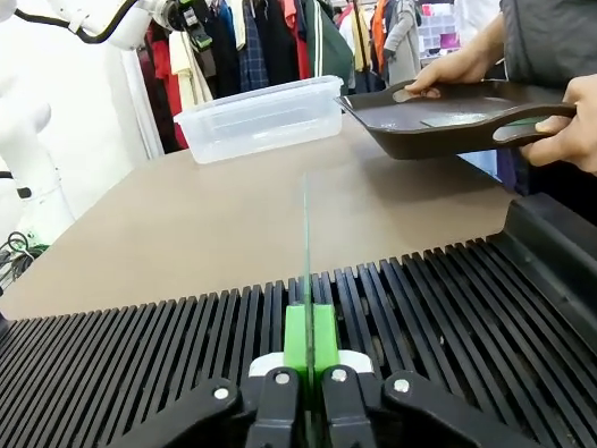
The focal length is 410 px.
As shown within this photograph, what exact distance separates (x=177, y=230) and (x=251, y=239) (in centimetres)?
11.9

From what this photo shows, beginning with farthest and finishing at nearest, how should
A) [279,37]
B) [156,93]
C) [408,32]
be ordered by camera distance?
[408,32]
[156,93]
[279,37]

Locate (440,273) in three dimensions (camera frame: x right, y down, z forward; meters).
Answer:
(0.093, 0.033, 0.254)

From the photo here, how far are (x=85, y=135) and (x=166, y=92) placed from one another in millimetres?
475

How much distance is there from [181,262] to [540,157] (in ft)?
1.125

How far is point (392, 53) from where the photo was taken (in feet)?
10.326

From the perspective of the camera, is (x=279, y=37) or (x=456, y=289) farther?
(x=279, y=37)

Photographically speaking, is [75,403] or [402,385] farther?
[75,403]

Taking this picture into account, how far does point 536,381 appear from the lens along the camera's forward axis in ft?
0.524

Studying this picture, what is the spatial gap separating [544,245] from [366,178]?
0.296 meters

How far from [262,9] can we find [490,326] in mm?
1919

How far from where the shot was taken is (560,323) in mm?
187

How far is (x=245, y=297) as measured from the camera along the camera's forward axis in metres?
0.268

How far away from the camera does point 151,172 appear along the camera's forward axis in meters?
0.821

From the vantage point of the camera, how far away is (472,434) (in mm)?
88

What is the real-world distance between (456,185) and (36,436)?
43.1 cm

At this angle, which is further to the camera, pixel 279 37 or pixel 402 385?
pixel 279 37

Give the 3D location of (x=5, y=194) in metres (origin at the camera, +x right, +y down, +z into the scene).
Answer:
(-1.630, -0.155, 1.855)

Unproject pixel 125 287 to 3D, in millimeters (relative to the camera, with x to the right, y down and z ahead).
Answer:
(-162, 60, 357)

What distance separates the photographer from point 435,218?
35.8cm

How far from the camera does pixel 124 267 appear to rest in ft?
1.320

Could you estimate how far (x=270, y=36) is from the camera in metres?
1.786

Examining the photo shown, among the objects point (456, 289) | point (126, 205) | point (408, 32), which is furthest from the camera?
point (408, 32)
